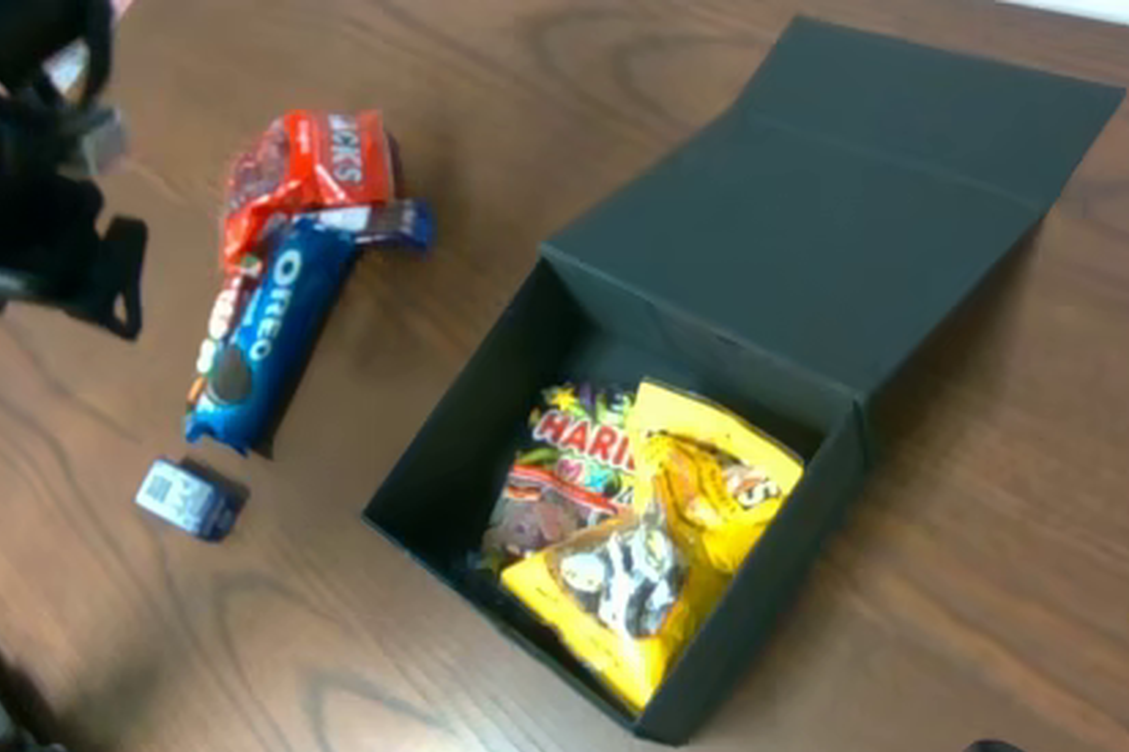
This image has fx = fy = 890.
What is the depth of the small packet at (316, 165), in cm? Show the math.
Real size ≈ 13.6 cm
Edges: (228, 205), (385, 135)
Size in the image = √((385 - 228)² + (205 - 135)²) = 172 px
Distance = focal length · real size / size in the image = 890 · 13.6 / 172 = 70.4 cm
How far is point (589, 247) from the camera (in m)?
0.487
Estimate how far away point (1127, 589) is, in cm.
39.8
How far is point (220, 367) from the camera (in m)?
0.635
